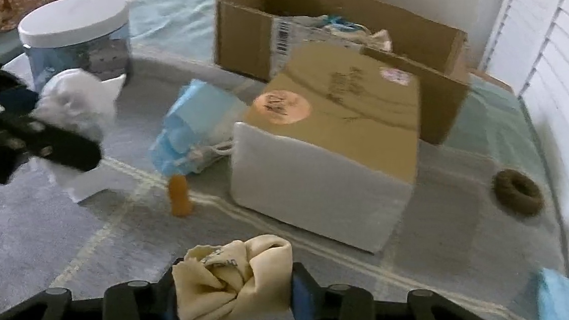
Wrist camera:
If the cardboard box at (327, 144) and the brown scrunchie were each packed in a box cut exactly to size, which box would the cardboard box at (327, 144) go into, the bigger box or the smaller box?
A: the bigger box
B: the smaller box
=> A
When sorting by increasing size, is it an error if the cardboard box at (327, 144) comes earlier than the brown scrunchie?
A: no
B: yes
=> B
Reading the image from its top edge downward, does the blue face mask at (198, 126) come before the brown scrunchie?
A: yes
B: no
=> A
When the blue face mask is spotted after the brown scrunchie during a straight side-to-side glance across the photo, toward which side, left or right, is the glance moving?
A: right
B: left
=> B
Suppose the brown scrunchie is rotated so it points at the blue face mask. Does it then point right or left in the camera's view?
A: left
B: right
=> A
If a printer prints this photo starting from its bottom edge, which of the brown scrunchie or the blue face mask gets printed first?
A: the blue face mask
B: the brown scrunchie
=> B
